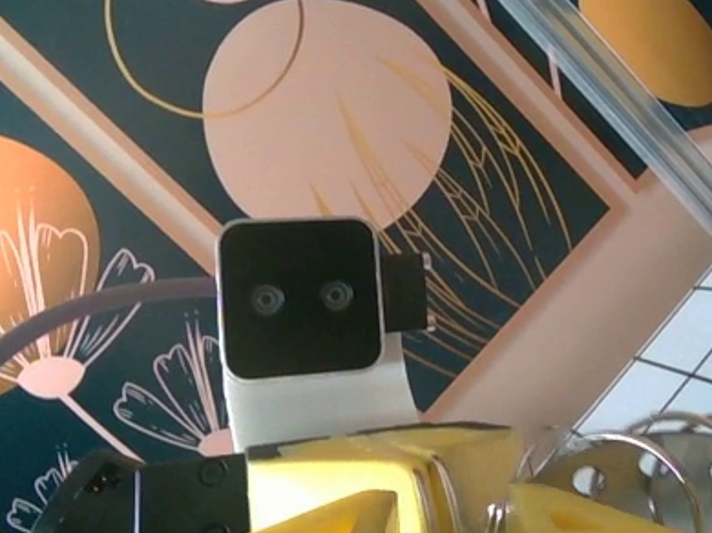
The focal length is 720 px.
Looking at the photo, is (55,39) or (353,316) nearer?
(353,316)

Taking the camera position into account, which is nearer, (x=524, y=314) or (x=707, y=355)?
(x=707, y=355)

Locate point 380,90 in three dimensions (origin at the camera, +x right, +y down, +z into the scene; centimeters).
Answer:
(2.7, -18.3, 74.8)

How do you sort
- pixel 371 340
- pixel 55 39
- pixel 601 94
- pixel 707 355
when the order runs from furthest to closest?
pixel 601 94 → pixel 55 39 → pixel 707 355 → pixel 371 340

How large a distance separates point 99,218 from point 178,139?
4.15 inches

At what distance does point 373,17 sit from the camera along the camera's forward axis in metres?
0.74

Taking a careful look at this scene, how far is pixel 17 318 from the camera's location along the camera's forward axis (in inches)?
27.97

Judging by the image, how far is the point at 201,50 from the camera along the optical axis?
724mm

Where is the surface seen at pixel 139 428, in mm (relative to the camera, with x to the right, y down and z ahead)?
(-207, 156, 727)

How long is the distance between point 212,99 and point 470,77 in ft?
0.87

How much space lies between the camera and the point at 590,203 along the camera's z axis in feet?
2.55

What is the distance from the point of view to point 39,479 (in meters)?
0.72

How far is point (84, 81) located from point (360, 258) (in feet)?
1.97

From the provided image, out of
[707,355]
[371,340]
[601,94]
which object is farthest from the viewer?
[601,94]

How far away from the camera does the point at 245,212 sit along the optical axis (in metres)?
0.73

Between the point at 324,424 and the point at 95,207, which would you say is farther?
the point at 95,207

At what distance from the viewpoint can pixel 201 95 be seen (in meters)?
0.73

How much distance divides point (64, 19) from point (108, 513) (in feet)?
1.95

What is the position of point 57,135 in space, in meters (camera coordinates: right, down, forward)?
(-0.279, -0.123, 0.710)

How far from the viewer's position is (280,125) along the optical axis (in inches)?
29.02

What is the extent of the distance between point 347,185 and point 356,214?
0.103 feet

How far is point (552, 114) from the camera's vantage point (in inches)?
30.29

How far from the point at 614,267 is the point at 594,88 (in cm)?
19.9
